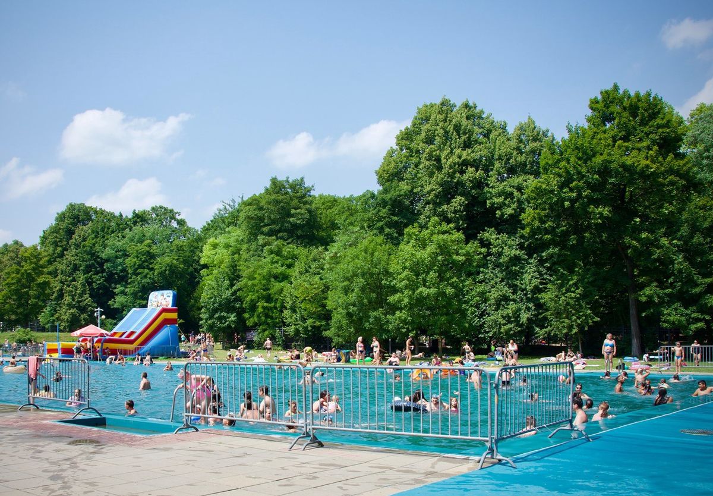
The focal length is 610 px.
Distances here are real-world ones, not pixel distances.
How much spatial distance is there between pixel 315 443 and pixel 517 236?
33417 mm

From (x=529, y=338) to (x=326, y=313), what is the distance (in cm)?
1603

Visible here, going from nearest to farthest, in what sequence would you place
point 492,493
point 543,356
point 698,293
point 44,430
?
1. point 492,493
2. point 44,430
3. point 698,293
4. point 543,356

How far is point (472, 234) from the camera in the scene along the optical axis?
4456 centimetres

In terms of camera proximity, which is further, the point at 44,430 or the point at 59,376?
the point at 59,376

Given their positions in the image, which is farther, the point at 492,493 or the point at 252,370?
the point at 252,370

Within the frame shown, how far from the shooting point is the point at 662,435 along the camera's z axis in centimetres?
1033

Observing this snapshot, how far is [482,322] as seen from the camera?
40.3m

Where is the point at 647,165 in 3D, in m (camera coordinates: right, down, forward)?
(15.55, -4.39, 32.59)

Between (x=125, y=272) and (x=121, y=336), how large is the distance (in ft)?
109

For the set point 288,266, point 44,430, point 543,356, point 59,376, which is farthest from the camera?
point 288,266

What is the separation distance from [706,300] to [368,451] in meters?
30.7

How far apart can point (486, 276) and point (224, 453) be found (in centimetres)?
3352

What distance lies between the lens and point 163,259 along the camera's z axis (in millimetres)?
73750

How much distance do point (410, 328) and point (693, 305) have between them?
641 inches

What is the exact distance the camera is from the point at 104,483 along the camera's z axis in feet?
23.9

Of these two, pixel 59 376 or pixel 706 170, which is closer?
pixel 59 376

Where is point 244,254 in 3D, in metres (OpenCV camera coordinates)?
(-11.39, 0.63, 62.16)

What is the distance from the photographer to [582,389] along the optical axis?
2256 centimetres

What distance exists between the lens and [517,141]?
4247 centimetres

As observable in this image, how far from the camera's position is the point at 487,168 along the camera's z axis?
144 ft

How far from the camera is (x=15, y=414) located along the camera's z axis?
554 inches

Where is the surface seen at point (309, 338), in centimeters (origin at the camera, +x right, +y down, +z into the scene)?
(-390, 758, 5112)
